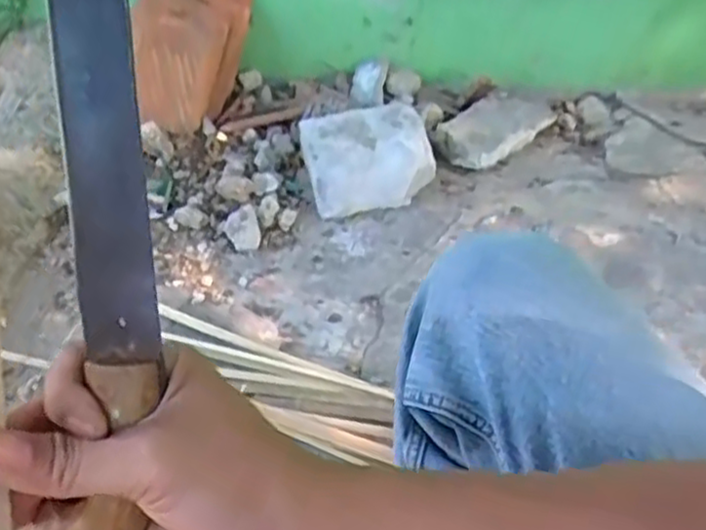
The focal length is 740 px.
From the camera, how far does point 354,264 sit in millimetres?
1257

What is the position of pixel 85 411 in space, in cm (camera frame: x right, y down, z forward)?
(-9.7, 5.3, 26.6)

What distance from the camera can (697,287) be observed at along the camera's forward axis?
1111 millimetres

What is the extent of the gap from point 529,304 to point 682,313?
0.745 m

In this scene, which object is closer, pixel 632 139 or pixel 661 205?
pixel 661 205

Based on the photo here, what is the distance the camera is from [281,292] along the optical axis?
3.964ft

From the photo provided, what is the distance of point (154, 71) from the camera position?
149.4cm

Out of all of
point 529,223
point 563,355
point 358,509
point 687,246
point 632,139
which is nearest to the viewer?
point 358,509

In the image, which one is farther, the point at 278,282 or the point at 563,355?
the point at 278,282

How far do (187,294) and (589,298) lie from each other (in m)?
0.871

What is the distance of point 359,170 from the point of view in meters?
1.269

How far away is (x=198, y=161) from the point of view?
145.2cm

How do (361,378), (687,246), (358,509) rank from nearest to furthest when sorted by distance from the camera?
(358,509)
(361,378)
(687,246)

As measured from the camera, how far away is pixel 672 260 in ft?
3.772

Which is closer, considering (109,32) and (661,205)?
(109,32)

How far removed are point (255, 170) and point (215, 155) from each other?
0.097 m

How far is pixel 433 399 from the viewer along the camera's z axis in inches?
17.12

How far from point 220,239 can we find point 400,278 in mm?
339

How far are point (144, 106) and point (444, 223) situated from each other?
67.1cm

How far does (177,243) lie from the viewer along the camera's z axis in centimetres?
129.5

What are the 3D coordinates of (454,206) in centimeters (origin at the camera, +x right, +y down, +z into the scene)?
(18.7, -10.8, 134.7)

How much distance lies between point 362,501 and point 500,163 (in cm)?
119.9

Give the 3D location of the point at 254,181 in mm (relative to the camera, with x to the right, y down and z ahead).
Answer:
(-189, -159, 1405)
